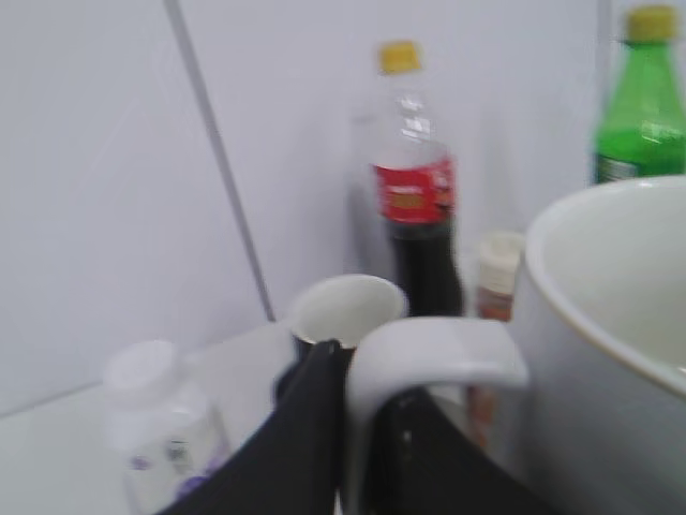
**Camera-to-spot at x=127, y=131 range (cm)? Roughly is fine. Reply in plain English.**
The scene depth at the spot at x=127, y=131 is 40 centimetres.

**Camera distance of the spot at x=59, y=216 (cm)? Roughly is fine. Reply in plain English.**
In this image, the depth of the spot at x=59, y=216 is roughly 40 centimetres.

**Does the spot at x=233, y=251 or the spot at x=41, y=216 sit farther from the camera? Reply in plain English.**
Between the spot at x=233, y=251 and the spot at x=41, y=216, the one lying at greater depth is the spot at x=233, y=251.

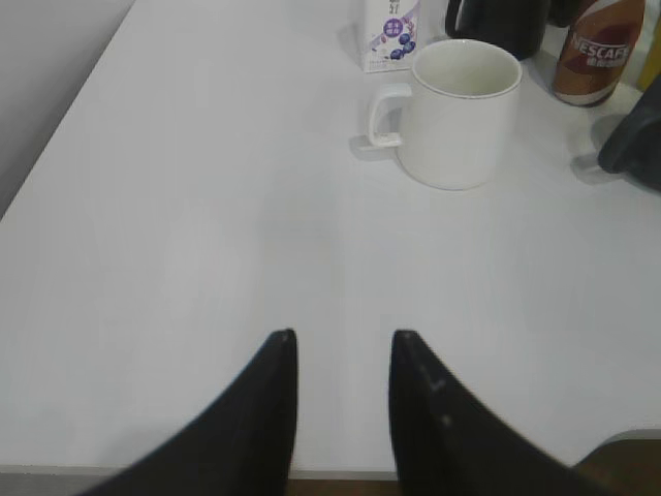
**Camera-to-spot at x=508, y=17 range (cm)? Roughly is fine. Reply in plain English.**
The scene depth at the spot at x=508, y=17 is 50 centimetres.

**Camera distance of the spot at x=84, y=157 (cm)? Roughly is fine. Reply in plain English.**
In this image, the depth of the spot at x=84, y=157 is roughly 44 centimetres.

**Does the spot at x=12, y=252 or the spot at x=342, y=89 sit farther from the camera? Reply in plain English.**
Between the spot at x=12, y=252 and the spot at x=342, y=89, the one lying at greater depth is the spot at x=342, y=89.

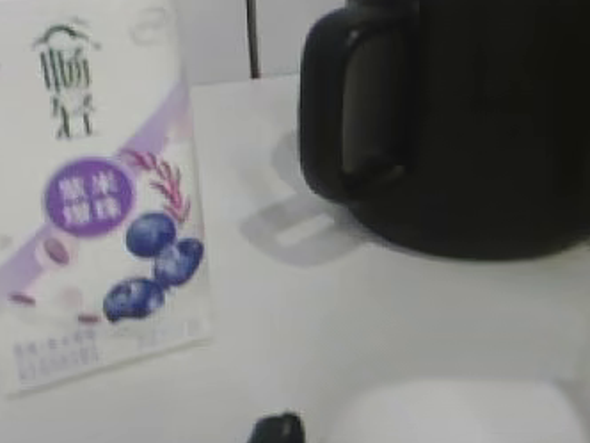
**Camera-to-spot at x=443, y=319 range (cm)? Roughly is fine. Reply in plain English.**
The scene depth at the spot at x=443, y=319 is 22 centimetres.

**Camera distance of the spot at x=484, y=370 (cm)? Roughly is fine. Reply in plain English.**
In this image, the depth of the spot at x=484, y=370 is roughly 20 centimetres.

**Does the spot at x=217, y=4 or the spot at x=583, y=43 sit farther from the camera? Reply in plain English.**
Between the spot at x=217, y=4 and the spot at x=583, y=43, the one lying at greater depth is the spot at x=217, y=4.

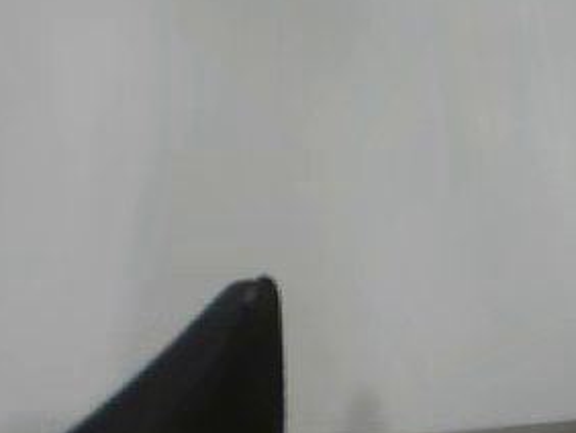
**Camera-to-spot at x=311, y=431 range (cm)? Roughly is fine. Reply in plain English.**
The scene depth at the spot at x=311, y=431 is 29 centimetres.

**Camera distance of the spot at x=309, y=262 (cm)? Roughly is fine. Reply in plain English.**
In this image, the depth of the spot at x=309, y=262 is roughly 32 centimetres.

